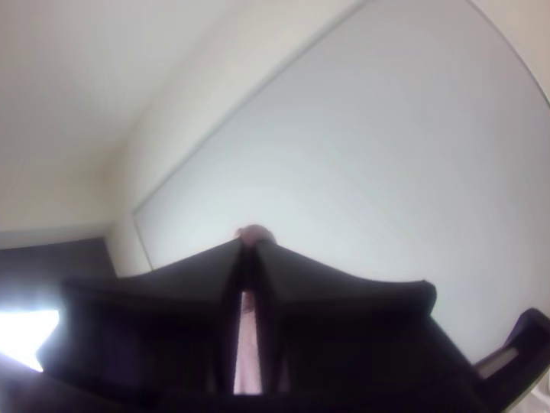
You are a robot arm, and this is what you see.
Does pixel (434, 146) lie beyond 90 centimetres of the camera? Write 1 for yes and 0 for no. 0
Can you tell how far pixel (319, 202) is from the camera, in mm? 818 millimetres
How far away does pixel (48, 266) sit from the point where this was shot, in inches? 48 inches
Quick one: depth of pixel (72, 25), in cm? 53 centimetres
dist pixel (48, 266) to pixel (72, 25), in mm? 1495 millimetres
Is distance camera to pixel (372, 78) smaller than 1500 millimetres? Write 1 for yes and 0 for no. 1
